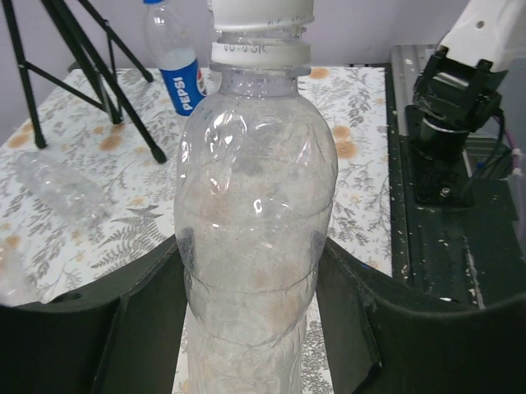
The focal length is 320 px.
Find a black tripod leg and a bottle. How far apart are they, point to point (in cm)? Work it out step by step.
Black tripod leg: at (28, 93), depth ≈ 51.3 cm
Bottle: at (168, 36), depth ≈ 40.2 cm
Difference in the image plane ≈ 26.0 cm
Depth difference = 51.3 - 40.2 = 11.1 cm
Distance = √(difference in the image plane² + depth difference²) = √(26.0² + 11.1²) = 28.3 cm
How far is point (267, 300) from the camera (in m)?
0.107
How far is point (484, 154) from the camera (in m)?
0.457
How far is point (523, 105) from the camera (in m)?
0.506
